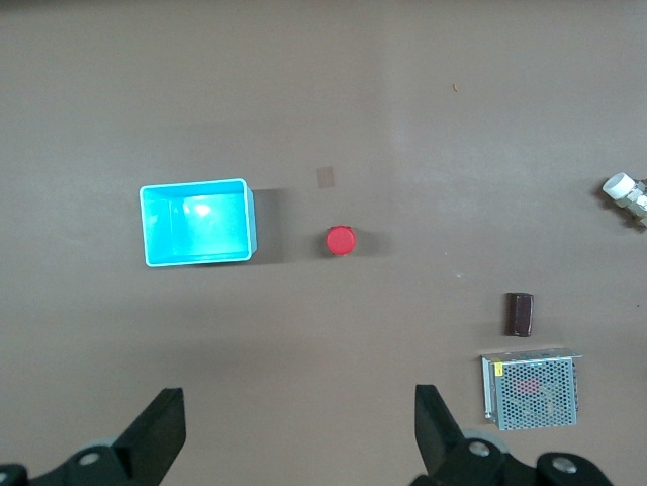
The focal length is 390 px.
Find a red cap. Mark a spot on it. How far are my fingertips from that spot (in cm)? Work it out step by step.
Where the fingertips would meet: pixel (302, 395), depth: about 16.4 cm
Red cap: pixel (340, 238), depth: about 51.1 cm
Ahead = object depth - fingertip depth = 51.1 - 16.4 = 34.7 cm
Right of the fingertips: about 2.8 cm
Down from the fingertips: about -7.4 cm
Straight-line distance = sqrt(ahead^2 + right^2 + down^2) = sqrt(34.7^2 + 2.8^2 + (-7.4)^2) = 35.6 cm
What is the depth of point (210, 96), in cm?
58.2
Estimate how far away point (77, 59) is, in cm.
58.5
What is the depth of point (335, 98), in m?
0.577
